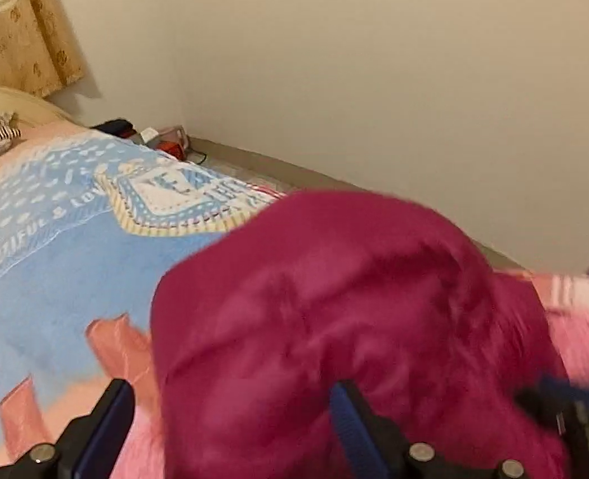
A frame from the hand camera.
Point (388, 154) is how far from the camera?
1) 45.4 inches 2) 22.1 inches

1) 45.4 inches

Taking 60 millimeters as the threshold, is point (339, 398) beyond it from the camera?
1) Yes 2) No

1) Yes

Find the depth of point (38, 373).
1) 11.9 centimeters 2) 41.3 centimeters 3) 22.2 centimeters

3) 22.2 centimeters

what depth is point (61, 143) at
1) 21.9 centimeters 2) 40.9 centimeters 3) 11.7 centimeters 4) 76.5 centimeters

4) 76.5 centimeters

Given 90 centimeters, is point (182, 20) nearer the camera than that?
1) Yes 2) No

2) No

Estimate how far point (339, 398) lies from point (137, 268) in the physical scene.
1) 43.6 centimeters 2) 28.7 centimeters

2) 28.7 centimeters

